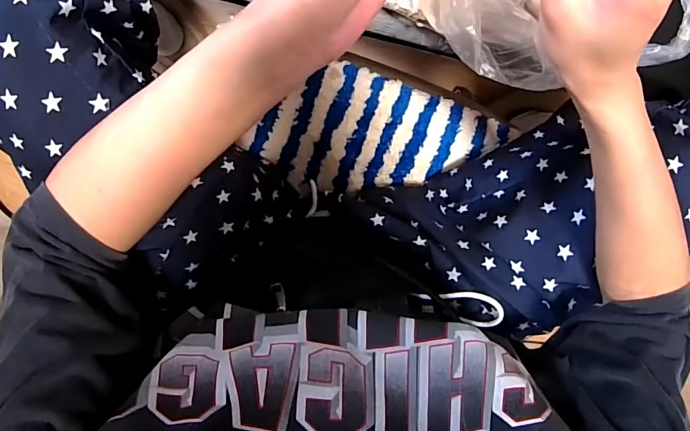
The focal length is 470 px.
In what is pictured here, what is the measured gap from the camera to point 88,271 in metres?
0.248

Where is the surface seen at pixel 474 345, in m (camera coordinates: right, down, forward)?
(0.074, 0.077, 0.256)

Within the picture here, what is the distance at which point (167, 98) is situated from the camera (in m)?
0.204

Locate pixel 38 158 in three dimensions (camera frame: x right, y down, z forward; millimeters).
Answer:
(-206, -31, 261)

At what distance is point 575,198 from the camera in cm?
34.6

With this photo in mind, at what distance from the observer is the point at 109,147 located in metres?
0.222

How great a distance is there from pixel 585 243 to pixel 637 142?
14.2 cm

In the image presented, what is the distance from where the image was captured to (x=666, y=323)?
264mm

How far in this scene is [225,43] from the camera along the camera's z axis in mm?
185

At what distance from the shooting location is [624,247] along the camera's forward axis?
264 millimetres

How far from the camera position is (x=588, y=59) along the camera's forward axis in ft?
0.567

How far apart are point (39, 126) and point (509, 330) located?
0.417m

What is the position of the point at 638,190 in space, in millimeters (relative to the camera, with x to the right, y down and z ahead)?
(168, -9, 229)

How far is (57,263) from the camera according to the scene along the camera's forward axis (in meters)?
0.236
